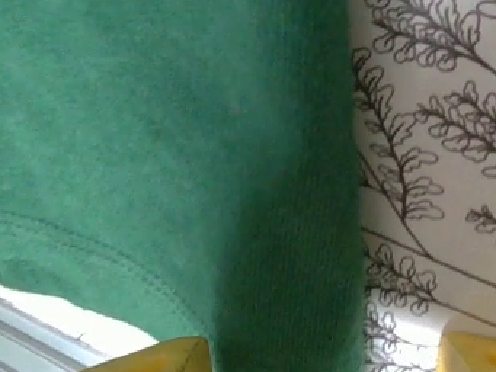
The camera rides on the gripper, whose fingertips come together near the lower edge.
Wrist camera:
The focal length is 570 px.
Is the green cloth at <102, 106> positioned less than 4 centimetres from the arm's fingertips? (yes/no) no
